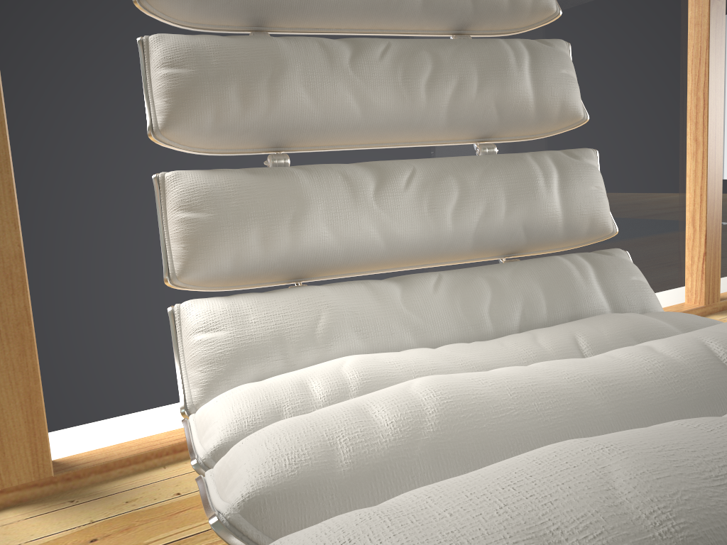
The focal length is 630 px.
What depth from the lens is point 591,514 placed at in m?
0.21

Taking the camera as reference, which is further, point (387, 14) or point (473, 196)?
point (387, 14)

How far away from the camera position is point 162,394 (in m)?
1.15

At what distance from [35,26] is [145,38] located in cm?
44

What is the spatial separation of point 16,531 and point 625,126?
1635mm

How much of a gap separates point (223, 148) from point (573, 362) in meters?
0.46

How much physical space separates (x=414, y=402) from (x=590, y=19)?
1.51m

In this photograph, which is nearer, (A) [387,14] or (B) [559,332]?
(B) [559,332]

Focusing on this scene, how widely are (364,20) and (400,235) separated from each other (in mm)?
301

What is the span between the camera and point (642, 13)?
66.8 inches

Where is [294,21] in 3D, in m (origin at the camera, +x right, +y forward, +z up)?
(-0.08, 0.78, 0.29)

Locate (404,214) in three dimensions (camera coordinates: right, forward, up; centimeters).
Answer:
(5, 70, 4)

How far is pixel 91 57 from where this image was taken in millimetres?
1042

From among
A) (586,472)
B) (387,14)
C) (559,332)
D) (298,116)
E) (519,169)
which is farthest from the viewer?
(387,14)

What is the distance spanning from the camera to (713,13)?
1818 millimetres

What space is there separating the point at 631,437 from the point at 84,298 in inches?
39.3

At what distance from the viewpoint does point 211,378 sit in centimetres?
56

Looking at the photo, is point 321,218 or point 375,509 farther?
point 321,218

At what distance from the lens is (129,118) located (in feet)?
3.54

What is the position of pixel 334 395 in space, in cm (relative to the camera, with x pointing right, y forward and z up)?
(-2, 49, -11)

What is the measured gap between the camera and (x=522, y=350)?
567 millimetres

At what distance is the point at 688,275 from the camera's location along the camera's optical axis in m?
1.90

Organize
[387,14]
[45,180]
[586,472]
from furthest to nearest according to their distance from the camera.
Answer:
[45,180] → [387,14] → [586,472]
